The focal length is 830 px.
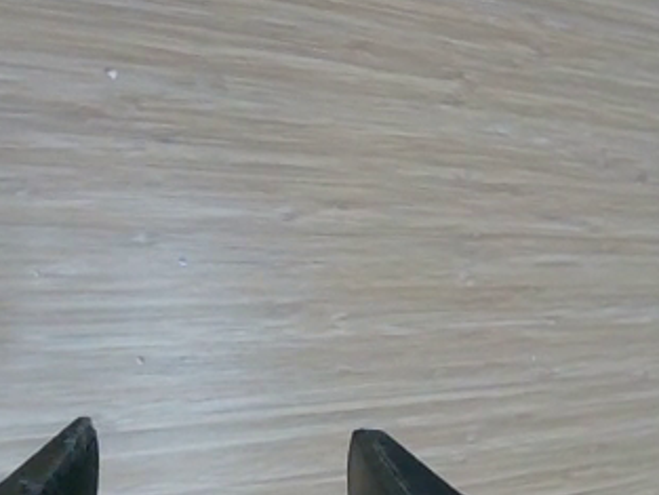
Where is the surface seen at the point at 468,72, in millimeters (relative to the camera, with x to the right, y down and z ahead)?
(65, -82, 410)

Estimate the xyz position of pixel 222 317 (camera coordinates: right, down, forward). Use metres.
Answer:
(-0.045, 0.029, 0.341)

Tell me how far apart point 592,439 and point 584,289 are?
0.086m

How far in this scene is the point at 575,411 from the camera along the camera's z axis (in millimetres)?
465

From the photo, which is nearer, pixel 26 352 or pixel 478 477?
pixel 26 352

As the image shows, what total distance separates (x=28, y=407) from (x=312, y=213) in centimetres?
14.5

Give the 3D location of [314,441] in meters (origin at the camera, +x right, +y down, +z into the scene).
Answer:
(-0.007, 0.088, 0.369)

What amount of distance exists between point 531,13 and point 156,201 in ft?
0.722

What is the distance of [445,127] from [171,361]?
17.2 cm

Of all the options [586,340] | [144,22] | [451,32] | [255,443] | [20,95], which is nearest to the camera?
[20,95]

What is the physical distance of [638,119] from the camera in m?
0.482

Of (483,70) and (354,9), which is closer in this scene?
(354,9)

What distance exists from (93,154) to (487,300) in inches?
8.37

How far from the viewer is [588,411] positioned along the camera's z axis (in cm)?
47.1

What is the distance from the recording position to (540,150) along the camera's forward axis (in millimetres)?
439

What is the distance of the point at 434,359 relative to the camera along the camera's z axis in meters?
0.406

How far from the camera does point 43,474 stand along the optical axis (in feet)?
0.355

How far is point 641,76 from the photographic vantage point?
0.481m

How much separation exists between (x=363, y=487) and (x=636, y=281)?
1.303 ft

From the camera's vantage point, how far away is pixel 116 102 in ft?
1.026

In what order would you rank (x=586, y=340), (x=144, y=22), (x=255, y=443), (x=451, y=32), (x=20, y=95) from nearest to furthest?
(x=20, y=95)
(x=144, y=22)
(x=255, y=443)
(x=451, y=32)
(x=586, y=340)

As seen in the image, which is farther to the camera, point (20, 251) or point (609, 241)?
point (609, 241)

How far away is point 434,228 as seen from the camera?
1.322 ft
